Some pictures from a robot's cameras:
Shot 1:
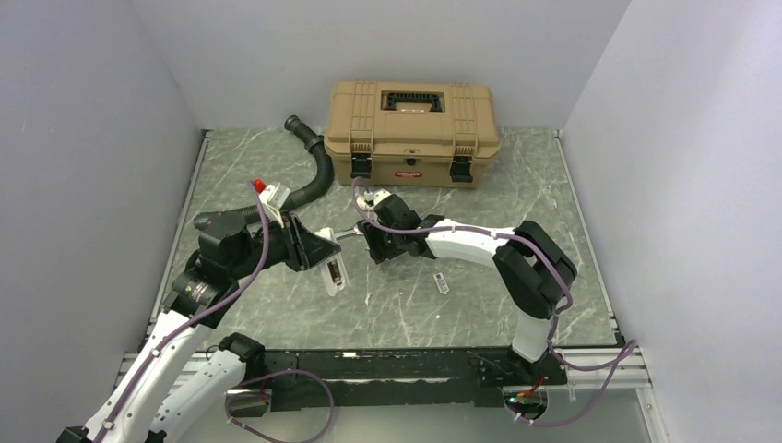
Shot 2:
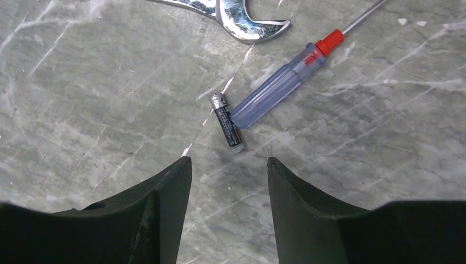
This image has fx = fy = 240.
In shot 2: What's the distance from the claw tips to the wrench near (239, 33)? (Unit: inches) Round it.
3 inches
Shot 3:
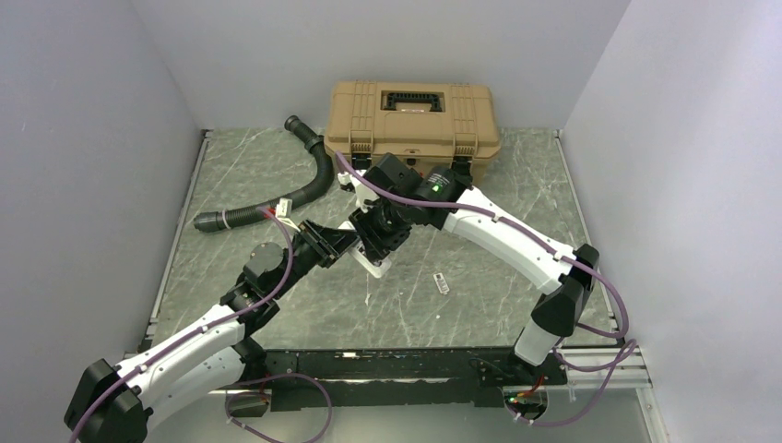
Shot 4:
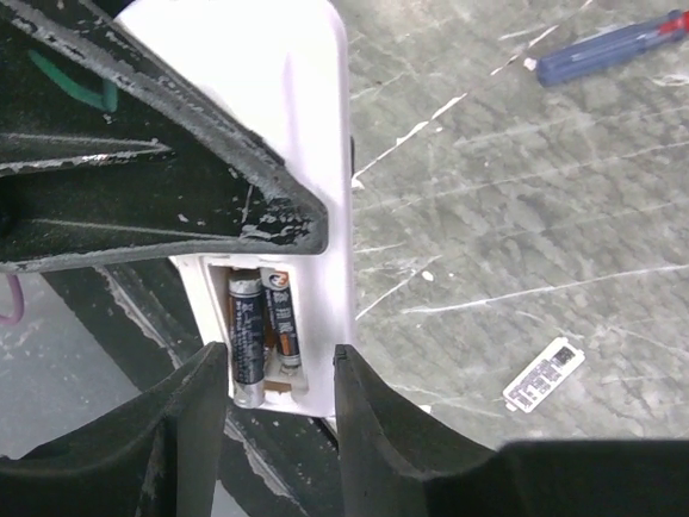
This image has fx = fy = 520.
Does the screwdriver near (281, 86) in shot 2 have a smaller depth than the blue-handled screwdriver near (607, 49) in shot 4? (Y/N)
Y
